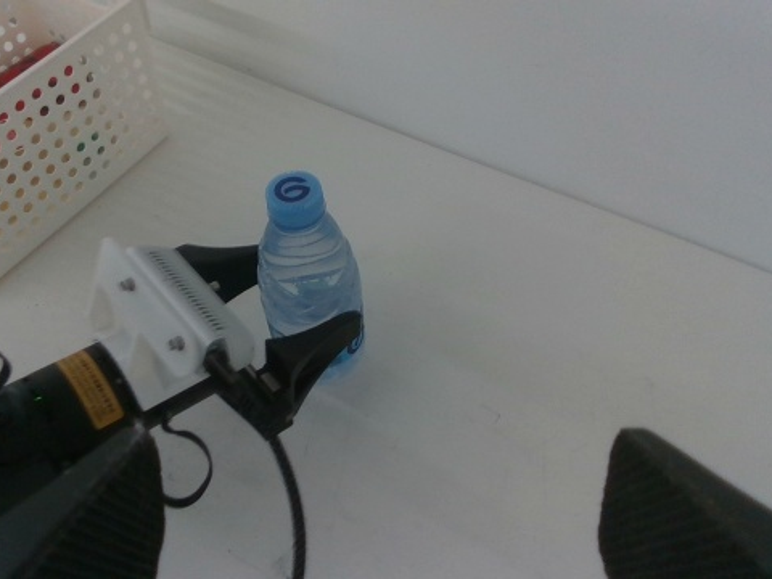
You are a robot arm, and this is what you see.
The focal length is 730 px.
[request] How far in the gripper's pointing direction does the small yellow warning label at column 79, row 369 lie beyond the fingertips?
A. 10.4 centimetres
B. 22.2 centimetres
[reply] B. 22.2 centimetres
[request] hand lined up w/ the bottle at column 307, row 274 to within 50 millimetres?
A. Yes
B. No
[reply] B. No
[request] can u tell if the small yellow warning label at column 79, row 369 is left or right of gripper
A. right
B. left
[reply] B. left
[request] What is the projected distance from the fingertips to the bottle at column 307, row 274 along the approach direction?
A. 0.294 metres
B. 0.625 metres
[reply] A. 0.294 metres
